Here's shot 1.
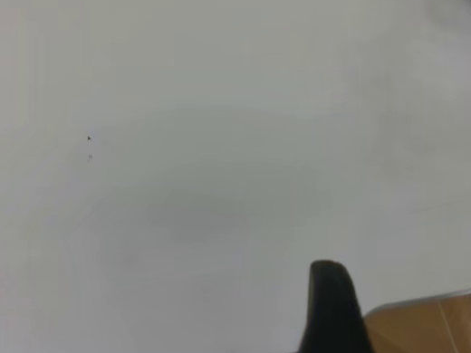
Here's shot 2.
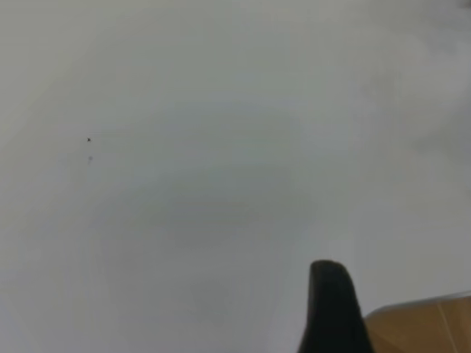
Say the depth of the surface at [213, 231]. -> I'd say 19.5 inches.
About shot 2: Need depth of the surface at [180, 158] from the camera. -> The depth is 20.8 inches.
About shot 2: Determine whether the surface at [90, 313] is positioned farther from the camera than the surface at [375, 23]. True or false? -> False
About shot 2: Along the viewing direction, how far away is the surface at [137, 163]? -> I'd say 20.8 inches.
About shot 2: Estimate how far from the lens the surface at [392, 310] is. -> Depth: 18.1 inches.
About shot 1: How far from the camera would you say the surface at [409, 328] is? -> Somewhere near 61.4 inches.
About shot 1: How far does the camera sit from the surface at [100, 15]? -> It's about 23.9 inches away.
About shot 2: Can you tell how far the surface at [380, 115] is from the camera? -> Its depth is about 21.4 inches.
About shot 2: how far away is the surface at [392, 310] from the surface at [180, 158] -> approx 9.2 inches
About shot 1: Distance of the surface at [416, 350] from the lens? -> Maybe 60.2 inches.
